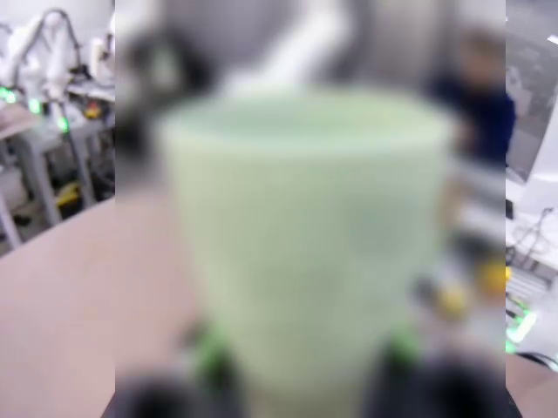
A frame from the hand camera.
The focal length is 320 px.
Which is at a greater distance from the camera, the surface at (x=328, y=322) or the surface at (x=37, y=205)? The surface at (x=37, y=205).
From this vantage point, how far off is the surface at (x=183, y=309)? 17.1 inches.
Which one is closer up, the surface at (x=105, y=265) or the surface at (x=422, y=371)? The surface at (x=422, y=371).
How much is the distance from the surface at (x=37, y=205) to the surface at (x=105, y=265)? 90.3 inches.
